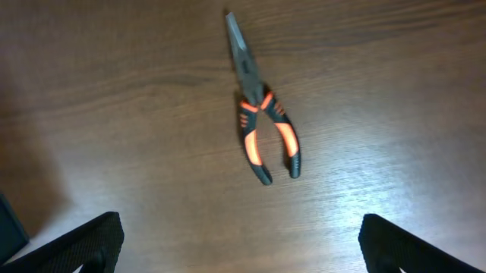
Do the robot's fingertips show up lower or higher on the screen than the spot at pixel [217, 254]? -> higher
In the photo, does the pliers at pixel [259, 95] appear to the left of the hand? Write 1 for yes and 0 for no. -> 0
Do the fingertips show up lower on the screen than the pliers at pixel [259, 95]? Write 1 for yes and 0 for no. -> 1
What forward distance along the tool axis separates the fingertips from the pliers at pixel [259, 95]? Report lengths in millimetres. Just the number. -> 150
